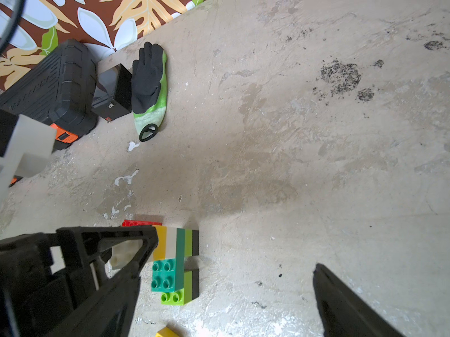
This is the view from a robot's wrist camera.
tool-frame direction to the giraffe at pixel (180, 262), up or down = Down.
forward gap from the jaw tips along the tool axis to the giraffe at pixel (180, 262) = 0.093 m.
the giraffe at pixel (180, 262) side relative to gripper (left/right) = Left.
